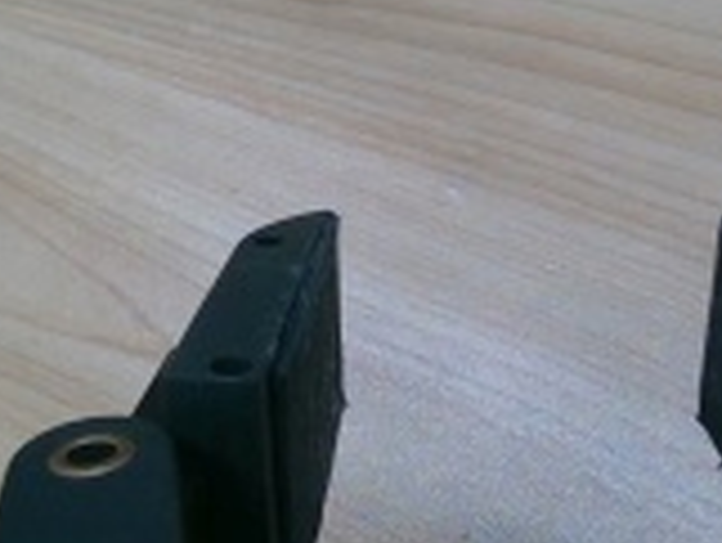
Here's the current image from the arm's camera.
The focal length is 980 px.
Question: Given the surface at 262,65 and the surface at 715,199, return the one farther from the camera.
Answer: Checking the surface at 262,65 against the surface at 715,199, the farther from the camera turns out to be the surface at 262,65.

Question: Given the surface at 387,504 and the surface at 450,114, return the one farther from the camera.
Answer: Checking the surface at 387,504 against the surface at 450,114, the farther from the camera turns out to be the surface at 450,114.

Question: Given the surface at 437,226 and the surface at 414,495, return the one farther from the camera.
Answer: Checking the surface at 437,226 against the surface at 414,495, the farther from the camera turns out to be the surface at 437,226.

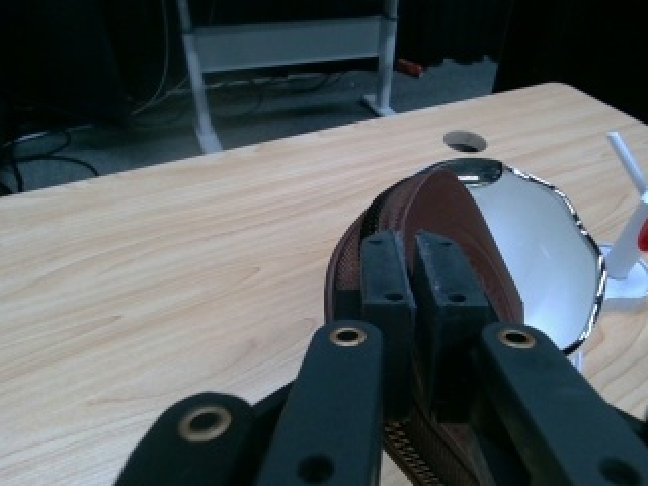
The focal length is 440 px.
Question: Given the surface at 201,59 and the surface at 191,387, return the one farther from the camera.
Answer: Checking the surface at 201,59 against the surface at 191,387, the farther from the camera turns out to be the surface at 201,59.

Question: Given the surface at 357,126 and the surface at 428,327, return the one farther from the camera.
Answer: Checking the surface at 357,126 against the surface at 428,327, the farther from the camera turns out to be the surface at 357,126.

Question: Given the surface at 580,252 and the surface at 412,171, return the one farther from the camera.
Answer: Checking the surface at 580,252 against the surface at 412,171, the farther from the camera turns out to be the surface at 412,171.

